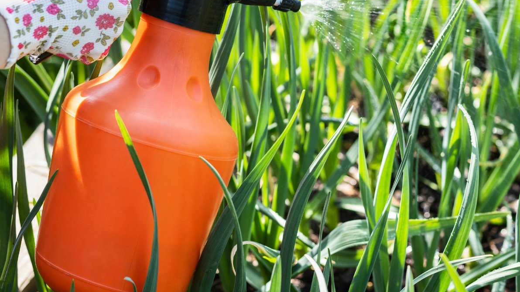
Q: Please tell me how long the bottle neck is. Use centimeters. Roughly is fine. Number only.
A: 5
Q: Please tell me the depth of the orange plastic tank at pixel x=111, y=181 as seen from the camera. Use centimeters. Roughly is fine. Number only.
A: 55
